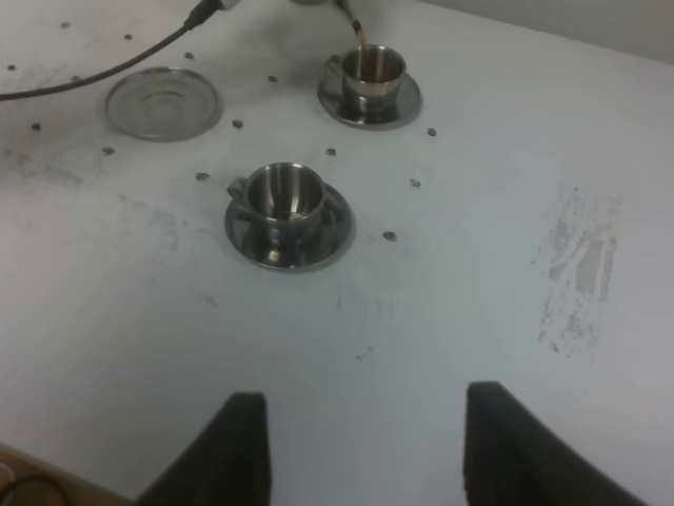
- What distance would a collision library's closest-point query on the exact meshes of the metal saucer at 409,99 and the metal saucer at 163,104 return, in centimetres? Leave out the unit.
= 9
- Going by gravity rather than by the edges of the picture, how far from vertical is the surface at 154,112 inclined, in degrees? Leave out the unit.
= 89
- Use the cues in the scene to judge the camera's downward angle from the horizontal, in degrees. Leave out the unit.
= 49
